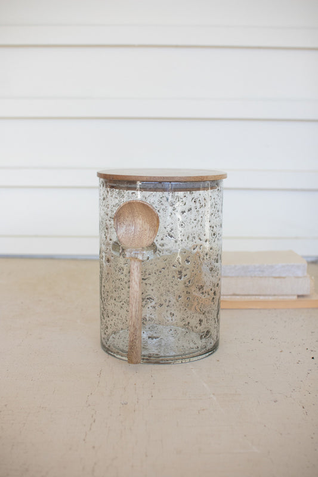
[request] Depth of the wooden lid at <161, 174> from the viewer?
[reply] Estimated at 33.7 inches.
[request] Work out how far the glass canister at <163, 264> is from the camera's viewpoint.
[reply] 35.1 inches.
[request] How far is the spot at pixel <180, 339> from where the picture was taken?
[reply] The depth is 35.9 inches.
